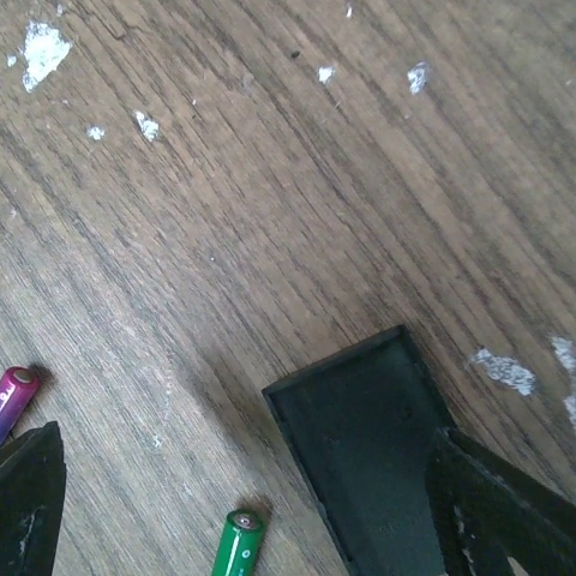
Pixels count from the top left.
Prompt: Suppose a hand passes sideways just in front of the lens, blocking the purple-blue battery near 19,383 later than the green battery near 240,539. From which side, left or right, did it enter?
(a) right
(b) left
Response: a

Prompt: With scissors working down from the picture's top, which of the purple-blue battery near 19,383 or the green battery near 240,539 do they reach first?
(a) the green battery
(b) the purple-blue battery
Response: b

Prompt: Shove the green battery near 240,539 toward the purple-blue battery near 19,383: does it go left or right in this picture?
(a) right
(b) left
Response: b

